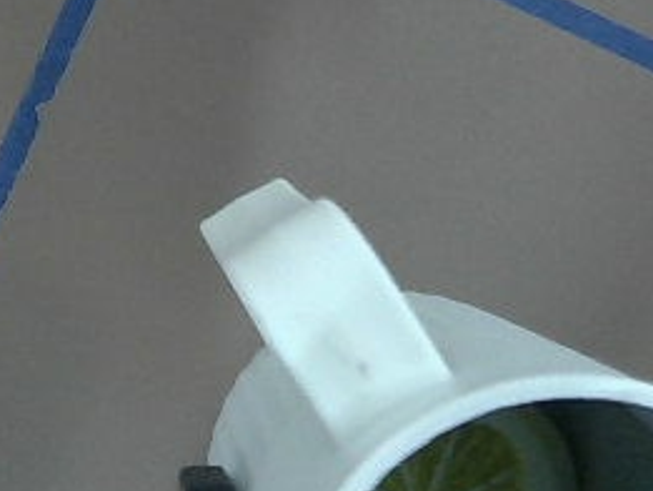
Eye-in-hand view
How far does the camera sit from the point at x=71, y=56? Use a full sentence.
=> The distance from the camera to the point at x=71, y=56 comes out to 38.5 cm.
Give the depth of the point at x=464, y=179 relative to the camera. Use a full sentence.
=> From the viewpoint of this photo, the point at x=464, y=179 is 42.5 cm away.
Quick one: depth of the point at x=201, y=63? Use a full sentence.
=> The point at x=201, y=63 is at a depth of 39.4 cm.
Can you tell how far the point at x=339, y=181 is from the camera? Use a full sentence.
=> In this image, the depth of the point at x=339, y=181 is roughly 41.7 cm.
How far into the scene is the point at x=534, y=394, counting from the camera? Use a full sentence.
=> From where the picture was taken, the point at x=534, y=394 is about 17.8 cm away.
